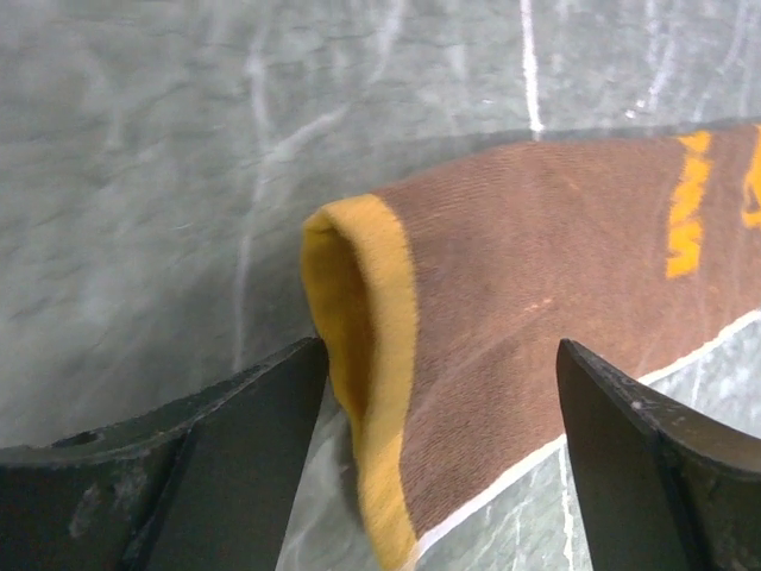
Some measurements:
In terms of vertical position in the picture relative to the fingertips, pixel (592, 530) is further down.
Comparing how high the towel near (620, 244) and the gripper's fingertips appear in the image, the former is higher.
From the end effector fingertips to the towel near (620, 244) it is 12.2 centimetres.
